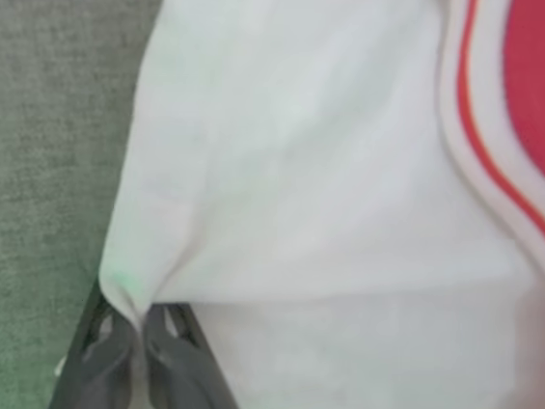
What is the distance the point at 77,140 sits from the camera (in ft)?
0.324

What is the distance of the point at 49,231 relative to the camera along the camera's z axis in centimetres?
9.9

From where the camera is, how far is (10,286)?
0.097 m

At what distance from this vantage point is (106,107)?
0.100m

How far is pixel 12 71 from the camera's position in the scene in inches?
3.63

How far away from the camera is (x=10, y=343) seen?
9.8 centimetres
